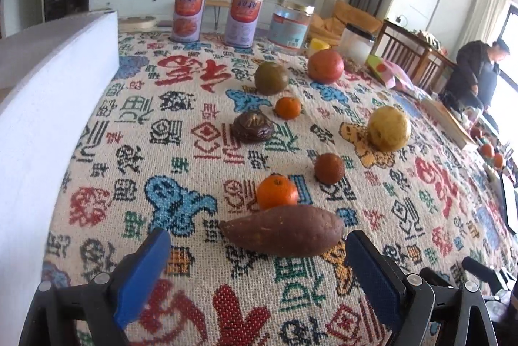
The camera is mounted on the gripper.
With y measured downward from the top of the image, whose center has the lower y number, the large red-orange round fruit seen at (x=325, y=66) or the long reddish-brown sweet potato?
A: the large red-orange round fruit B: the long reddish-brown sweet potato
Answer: A
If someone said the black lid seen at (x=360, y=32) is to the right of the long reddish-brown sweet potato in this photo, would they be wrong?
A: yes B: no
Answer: B
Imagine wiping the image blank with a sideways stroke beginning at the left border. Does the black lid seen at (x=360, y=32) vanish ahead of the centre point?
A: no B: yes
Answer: A
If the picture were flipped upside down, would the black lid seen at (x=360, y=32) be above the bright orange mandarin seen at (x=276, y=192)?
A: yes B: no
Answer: B
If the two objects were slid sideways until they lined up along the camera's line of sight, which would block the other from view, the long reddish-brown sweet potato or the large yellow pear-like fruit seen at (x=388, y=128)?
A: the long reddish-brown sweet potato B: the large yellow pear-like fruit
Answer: A
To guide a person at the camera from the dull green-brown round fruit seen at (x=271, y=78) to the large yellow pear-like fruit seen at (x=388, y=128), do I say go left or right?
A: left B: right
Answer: B
